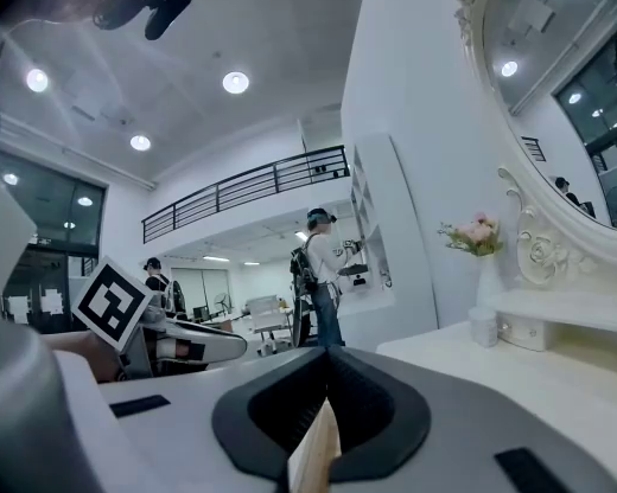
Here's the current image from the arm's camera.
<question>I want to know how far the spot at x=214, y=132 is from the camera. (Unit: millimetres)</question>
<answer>Looks like 3921 mm.</answer>
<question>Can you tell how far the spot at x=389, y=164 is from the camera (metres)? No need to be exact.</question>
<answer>I'd estimate 1.05 m.</answer>
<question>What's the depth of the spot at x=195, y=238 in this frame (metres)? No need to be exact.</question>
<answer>It's roughly 3.93 m from the lens.</answer>
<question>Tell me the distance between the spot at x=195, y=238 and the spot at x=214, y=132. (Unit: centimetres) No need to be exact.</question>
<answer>Close to 268 cm.</answer>
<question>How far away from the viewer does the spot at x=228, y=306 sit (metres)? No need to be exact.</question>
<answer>Roughly 4.98 m from the viewpoint.</answer>
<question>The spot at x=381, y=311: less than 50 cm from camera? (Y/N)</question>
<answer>N.</answer>
